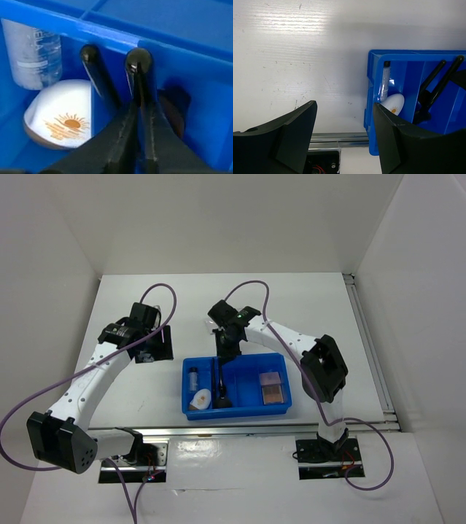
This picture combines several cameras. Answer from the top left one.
For this photo, is the point at (x=166, y=126) or the vial at (x=31, y=55) closer to the camera? Answer: the point at (x=166, y=126)
For this photo, is the point at (x=230, y=139) or the point at (x=219, y=51) closer to the camera? Answer: the point at (x=219, y=51)
For this photo, is the point at (x=44, y=105) or the brush handle at (x=137, y=62) closer to the camera? Answer: the brush handle at (x=137, y=62)
